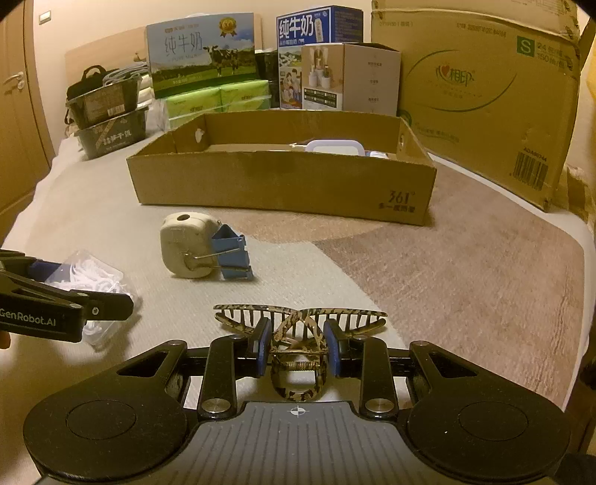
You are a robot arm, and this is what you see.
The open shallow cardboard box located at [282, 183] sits 26.1 cm from the camera.
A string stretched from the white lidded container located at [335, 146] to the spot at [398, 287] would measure 16.0 cm.
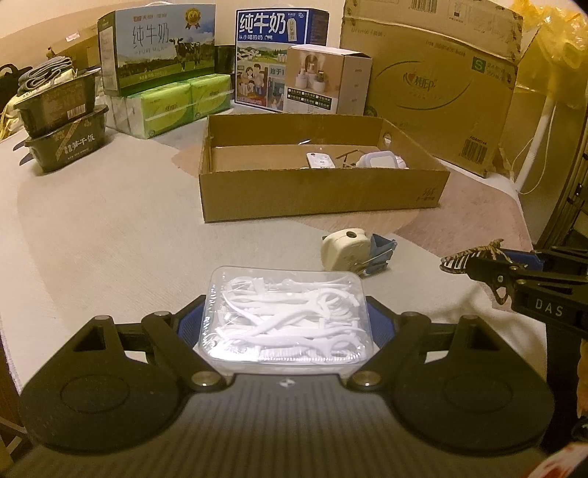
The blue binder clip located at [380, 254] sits 25.5 cm from the camera.
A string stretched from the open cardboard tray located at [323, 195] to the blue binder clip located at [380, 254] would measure 10.3 cm.
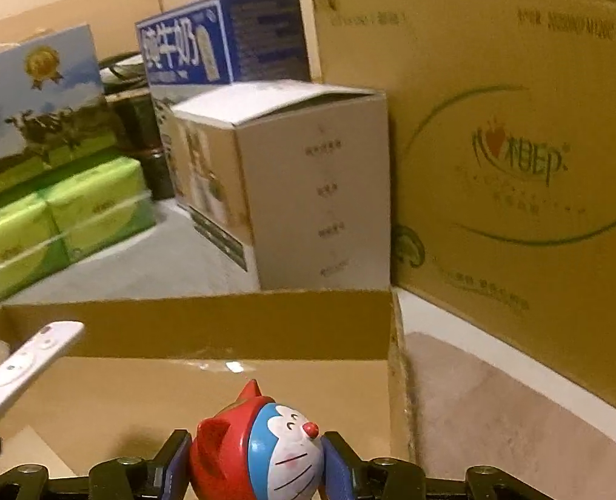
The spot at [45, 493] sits 7.0 cm from the camera.
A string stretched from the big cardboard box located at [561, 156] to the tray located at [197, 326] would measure 28.3 cm.
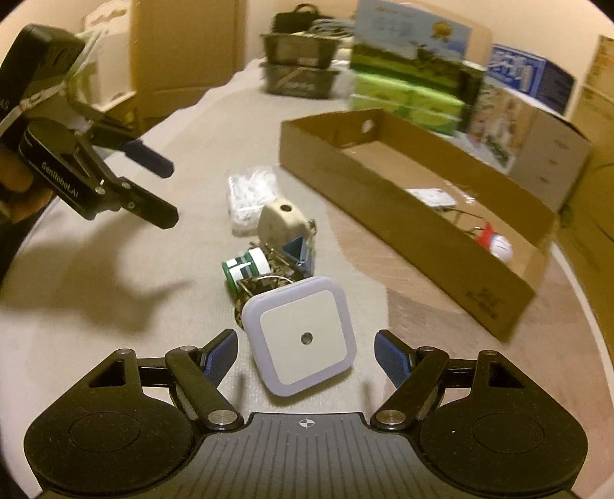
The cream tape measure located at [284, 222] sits 22.4 cm from the camera.
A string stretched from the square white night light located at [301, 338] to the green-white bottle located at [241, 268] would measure 7.4 cm.
